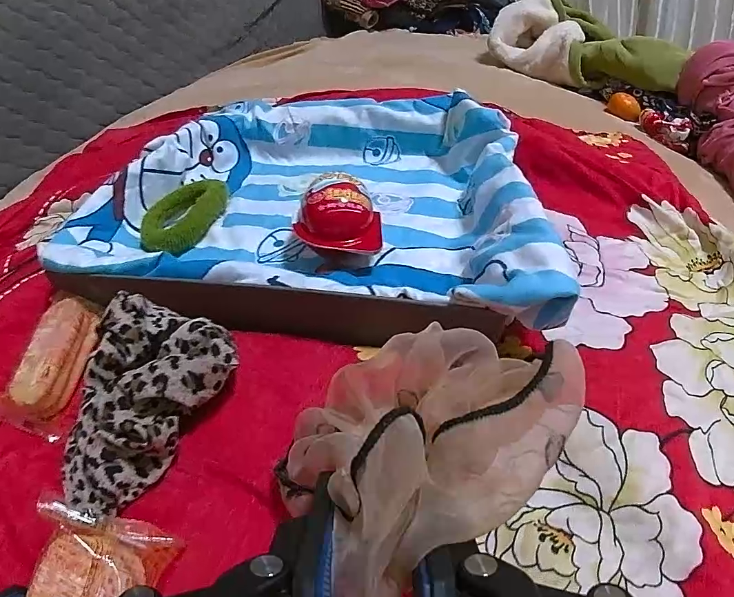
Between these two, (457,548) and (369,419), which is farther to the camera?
(369,419)

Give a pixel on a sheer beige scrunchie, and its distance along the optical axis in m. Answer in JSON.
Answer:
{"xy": [449, 417], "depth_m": 0.093}

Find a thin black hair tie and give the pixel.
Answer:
[490, 410]

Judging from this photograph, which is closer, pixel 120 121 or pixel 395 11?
pixel 120 121

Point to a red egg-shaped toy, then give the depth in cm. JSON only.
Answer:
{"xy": [338, 217], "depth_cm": 24.1}

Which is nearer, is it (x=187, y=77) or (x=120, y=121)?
(x=120, y=121)

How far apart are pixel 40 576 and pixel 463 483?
140 millimetres

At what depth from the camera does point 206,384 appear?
0.16 meters

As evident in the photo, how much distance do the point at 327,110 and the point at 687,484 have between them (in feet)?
1.28

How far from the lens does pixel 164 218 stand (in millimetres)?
309

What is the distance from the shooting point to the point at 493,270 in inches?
7.62

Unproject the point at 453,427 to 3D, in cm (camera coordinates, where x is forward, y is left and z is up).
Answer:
(8.7, -1.9, -2.8)

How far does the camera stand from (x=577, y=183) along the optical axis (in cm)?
32.8

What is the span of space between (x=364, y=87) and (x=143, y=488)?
654 mm

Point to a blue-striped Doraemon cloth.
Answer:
[311, 169]

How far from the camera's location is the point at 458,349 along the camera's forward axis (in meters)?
0.12

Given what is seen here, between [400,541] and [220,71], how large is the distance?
1152 millimetres

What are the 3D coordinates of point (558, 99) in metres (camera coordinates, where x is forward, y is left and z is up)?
(0.660, -0.340, 0.379)

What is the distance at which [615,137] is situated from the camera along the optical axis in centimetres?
43.3

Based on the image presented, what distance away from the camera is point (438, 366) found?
0.12 meters

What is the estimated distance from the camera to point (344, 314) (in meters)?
0.20

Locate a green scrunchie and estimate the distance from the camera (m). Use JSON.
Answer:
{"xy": [183, 217], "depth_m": 0.288}
